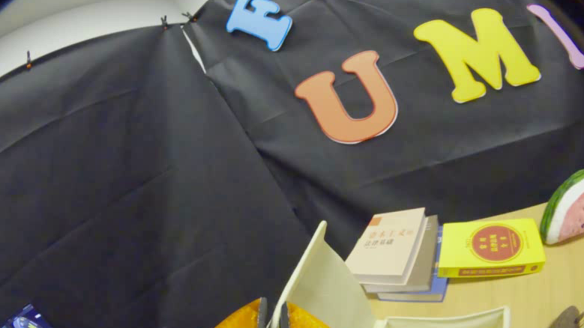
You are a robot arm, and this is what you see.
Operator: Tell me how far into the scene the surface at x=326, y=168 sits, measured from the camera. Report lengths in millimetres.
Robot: 903
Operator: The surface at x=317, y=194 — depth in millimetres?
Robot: 970
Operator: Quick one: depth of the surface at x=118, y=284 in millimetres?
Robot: 514
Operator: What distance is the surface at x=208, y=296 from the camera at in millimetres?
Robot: 683
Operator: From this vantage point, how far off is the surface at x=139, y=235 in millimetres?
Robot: 612
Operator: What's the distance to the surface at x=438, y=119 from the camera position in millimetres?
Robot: 644
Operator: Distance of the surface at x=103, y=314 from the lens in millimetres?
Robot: 436
